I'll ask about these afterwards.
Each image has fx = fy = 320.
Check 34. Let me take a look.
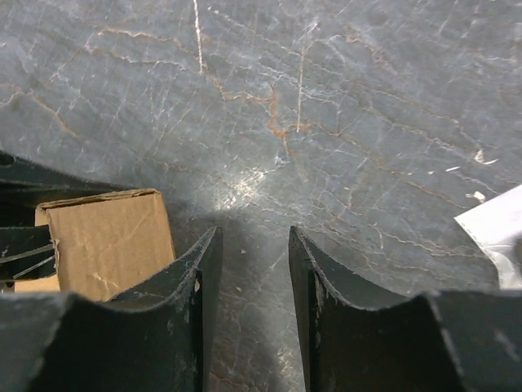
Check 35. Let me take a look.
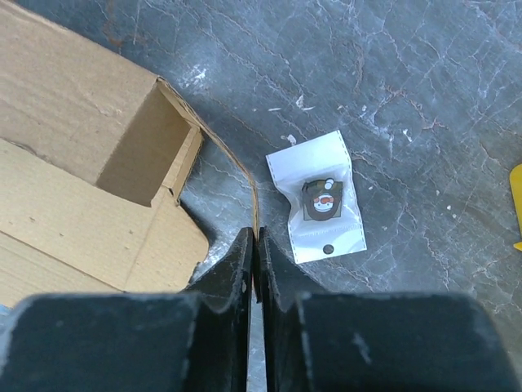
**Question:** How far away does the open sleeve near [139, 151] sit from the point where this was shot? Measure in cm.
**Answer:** 13.3 cm.

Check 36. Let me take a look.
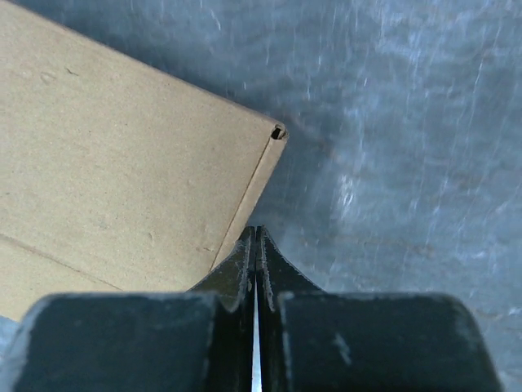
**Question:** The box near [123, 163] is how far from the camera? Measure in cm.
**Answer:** 12.8 cm.

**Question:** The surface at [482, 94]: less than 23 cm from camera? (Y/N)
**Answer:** Y.

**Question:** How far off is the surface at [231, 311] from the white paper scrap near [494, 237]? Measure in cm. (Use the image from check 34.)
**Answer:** 17.3 cm.

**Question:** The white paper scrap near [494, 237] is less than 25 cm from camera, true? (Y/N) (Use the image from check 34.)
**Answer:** Y.

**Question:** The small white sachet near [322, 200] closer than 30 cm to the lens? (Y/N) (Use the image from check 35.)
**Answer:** Y.

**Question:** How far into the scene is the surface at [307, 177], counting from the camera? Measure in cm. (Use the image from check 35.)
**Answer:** 20.7 cm.

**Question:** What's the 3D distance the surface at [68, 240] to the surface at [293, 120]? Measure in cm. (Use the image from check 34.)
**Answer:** 15.7 cm.

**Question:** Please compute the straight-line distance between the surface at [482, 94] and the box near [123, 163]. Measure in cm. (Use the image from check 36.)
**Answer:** 17.3 cm.

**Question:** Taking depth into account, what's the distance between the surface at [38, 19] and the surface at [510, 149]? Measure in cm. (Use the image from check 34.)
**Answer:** 38.6 cm.

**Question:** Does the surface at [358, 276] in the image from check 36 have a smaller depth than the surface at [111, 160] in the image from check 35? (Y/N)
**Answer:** N.

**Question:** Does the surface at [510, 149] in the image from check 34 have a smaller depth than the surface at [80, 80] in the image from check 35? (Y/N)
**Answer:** N.

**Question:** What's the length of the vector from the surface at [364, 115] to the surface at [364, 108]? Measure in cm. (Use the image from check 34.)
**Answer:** 0.5 cm.

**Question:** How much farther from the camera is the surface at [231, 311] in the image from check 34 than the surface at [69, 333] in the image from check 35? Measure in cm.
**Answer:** 19.1 cm.

